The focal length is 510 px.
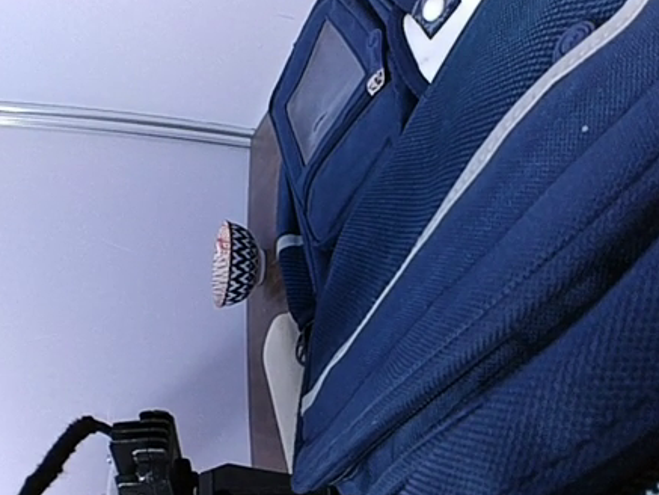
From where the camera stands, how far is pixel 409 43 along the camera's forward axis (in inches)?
9.73

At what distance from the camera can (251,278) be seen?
2.130ft

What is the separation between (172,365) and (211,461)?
0.15 metres

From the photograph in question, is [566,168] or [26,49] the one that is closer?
[566,168]

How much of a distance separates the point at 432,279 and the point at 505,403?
0.07 m

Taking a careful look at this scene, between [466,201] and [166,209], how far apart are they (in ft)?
2.41

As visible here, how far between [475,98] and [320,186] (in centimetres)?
14.0

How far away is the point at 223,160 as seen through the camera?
87.8 centimetres

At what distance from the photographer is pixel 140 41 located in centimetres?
62.9

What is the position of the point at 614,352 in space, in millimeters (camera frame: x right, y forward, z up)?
(45, 72, -16)

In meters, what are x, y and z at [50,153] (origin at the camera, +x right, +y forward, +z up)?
(-0.464, 0.756, 0.160)

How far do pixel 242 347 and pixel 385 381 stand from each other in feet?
2.18

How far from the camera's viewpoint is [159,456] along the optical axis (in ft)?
0.57

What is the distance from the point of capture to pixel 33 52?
0.62 meters

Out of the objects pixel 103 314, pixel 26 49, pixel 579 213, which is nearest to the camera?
pixel 579 213

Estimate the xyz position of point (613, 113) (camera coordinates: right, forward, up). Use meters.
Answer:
(0.067, 0.107, 0.033)

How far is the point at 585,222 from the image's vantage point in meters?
0.10

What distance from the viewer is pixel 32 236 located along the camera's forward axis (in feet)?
2.33

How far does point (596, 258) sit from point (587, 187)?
0.056 feet

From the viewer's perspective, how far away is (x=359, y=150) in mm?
270

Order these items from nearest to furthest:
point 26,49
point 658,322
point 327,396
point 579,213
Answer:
point 658,322 → point 579,213 → point 327,396 → point 26,49

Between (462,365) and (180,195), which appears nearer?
(462,365)

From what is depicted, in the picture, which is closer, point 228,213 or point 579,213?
point 579,213
